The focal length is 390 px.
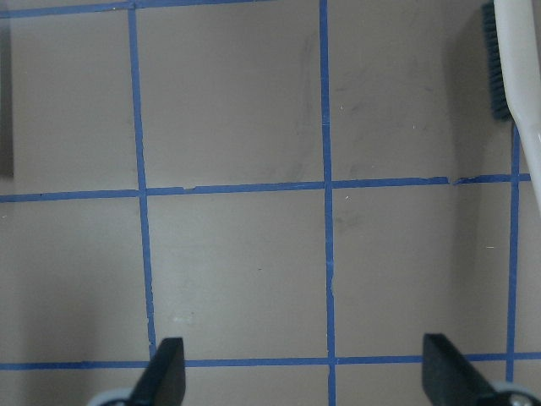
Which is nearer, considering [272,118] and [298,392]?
[272,118]

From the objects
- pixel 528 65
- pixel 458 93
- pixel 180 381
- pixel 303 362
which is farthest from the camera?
pixel 303 362

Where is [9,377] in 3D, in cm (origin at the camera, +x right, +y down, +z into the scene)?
(-38.2, 25.5, 55.6)

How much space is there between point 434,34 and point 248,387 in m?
0.528

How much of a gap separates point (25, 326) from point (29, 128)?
0.277m

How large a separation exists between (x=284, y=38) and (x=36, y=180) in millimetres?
379

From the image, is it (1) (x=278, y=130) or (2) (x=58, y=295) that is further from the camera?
(2) (x=58, y=295)

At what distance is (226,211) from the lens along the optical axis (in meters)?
0.520

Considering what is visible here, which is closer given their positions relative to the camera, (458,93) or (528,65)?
(528,65)

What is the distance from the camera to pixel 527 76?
1.439ft

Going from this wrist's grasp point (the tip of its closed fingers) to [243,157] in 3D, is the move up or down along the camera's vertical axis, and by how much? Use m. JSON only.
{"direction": "up", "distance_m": 0.116}

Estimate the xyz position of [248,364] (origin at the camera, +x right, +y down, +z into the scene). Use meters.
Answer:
(-0.037, 0.227, 0.540)

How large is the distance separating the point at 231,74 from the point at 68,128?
22.7 centimetres

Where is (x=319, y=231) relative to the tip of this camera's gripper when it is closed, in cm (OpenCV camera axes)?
(4.7, -1.9, 35.9)

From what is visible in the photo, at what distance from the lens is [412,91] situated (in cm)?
49.7

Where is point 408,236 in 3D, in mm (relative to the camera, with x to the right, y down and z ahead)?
(176, 48, 516)

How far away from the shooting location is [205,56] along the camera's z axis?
0.501 meters

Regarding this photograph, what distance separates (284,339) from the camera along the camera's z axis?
1.755 ft

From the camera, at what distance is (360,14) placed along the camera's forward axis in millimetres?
489

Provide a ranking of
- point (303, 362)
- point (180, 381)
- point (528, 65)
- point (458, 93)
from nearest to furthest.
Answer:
1. point (180, 381)
2. point (528, 65)
3. point (458, 93)
4. point (303, 362)

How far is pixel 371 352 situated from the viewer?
0.532 meters

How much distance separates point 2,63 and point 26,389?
455mm

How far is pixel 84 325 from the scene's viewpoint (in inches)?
21.39

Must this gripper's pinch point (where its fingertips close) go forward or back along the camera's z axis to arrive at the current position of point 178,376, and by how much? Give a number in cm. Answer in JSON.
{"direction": "back", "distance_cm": 2.4}

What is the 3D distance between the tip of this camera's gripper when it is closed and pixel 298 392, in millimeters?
435

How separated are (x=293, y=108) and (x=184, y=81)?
145mm

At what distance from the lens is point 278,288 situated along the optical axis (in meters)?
0.528
